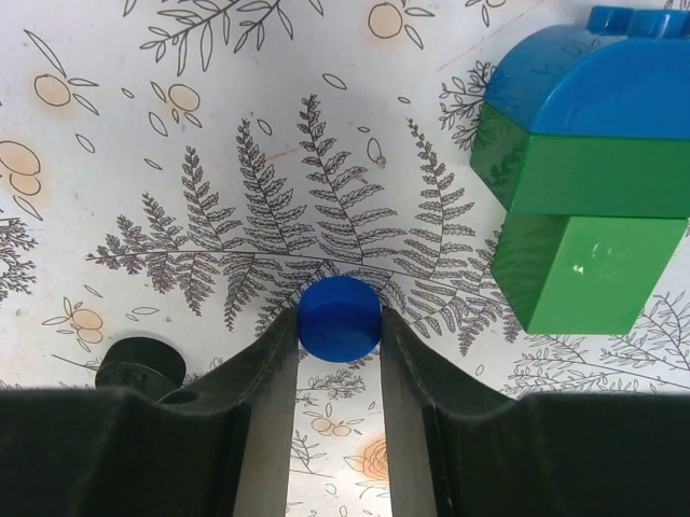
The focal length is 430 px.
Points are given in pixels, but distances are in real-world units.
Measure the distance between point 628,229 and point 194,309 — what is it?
0.135 m

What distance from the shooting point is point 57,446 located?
32 millimetres

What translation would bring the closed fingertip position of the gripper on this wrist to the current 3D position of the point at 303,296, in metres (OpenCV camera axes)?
(-0.013, -0.008, -0.004)

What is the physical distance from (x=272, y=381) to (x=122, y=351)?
97mm

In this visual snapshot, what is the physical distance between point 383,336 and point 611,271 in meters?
0.065

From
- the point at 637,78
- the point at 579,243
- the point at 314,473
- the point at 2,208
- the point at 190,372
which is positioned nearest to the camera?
the point at 637,78

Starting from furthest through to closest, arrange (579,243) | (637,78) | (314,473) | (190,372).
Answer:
(314,473)
(190,372)
(579,243)
(637,78)

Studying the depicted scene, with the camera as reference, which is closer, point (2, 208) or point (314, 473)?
point (2, 208)

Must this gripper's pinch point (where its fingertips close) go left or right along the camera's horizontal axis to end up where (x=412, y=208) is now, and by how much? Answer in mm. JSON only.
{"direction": "right", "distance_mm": 22}

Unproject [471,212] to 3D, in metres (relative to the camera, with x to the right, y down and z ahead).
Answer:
(0.040, -0.016, 0.136)

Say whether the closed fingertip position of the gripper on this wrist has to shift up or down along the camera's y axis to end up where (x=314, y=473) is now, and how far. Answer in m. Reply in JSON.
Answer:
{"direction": "down", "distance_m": 0.087}

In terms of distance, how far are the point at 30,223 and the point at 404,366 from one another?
12.2cm

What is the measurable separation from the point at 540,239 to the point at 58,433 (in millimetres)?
113

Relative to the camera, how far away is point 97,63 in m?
0.107

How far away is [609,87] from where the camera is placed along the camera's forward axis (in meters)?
0.085

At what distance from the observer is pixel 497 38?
108 mm

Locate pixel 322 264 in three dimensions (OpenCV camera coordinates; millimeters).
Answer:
(-8, 0, 143)

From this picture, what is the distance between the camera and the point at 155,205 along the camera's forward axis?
12.9cm

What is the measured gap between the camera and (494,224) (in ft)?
0.454

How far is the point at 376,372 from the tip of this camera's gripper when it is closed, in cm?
3.8

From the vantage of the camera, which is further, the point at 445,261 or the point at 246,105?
the point at 445,261

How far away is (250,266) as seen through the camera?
143mm

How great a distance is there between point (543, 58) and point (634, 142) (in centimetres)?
2.7

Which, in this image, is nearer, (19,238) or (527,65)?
(527,65)

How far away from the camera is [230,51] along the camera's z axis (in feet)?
0.351

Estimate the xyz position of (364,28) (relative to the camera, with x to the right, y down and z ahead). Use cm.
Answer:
(0.5, -5.9, 10.6)

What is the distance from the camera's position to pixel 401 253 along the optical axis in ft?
0.468
